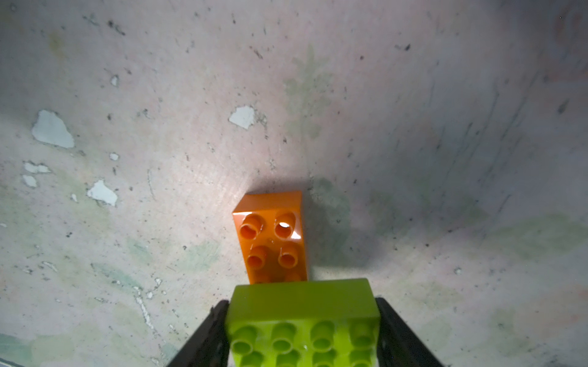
- Do you know how far the fingertips are from the orange brick at column 266, row 214? Measure in cm. Digits only.
= 4.3
- How far is the green brick at column 297, row 324 from my fingertips? Measure in cm. Digits only.
= 2.3
